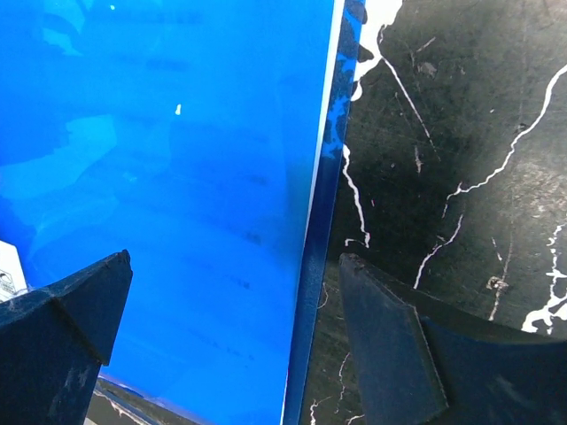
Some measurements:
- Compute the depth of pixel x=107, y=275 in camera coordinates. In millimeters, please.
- Somewhere near 120 mm.
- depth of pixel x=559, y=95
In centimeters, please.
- 12.0 cm, roughly.
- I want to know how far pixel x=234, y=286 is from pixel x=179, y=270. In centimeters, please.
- 3.4 cm or so.
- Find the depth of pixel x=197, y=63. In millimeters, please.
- Its depth is about 153 mm.
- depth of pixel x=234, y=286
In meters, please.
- It's 0.194 m away.
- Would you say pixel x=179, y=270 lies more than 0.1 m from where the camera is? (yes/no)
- yes
